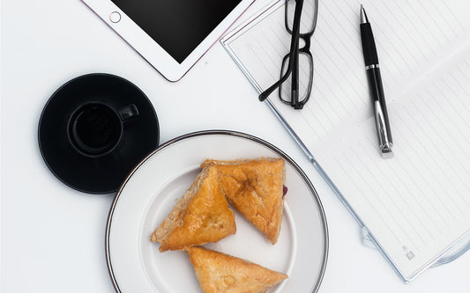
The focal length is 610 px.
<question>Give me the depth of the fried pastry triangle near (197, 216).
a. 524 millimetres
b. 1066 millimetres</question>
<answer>a</answer>
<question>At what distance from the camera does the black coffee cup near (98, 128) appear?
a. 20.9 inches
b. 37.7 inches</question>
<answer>a</answer>
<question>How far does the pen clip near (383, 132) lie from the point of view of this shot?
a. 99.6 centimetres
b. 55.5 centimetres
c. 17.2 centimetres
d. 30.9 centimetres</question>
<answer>b</answer>
